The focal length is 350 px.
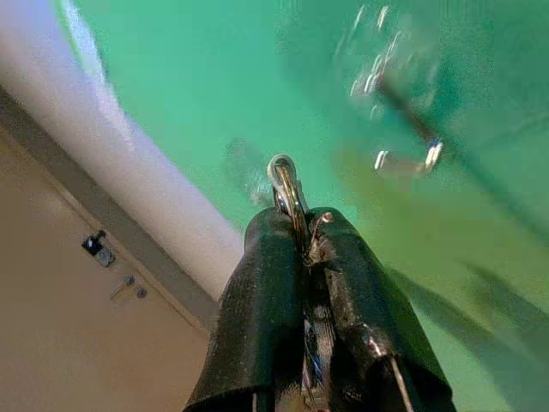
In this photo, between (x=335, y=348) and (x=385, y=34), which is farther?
(x=385, y=34)

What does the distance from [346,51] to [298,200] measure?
0.043 metres

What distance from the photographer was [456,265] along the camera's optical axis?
0.115m

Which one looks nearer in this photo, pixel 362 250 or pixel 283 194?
pixel 362 250

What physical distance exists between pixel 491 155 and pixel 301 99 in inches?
2.35

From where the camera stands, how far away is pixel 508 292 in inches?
4.26

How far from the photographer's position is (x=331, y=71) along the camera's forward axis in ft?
0.333

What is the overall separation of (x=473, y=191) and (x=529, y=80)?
0.031 meters

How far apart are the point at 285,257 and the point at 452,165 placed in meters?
0.054

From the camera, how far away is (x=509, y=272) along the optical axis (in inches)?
4.02

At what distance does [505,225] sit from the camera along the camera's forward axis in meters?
0.092

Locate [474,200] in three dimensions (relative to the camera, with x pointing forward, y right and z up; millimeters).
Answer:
(94, 54, 0)

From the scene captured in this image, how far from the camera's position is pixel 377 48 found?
0.088 metres

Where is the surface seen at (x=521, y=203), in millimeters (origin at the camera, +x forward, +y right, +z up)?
(86, 61, 0)

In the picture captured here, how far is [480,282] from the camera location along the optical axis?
113mm

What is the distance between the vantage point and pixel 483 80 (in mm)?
75

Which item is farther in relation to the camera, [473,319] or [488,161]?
[473,319]
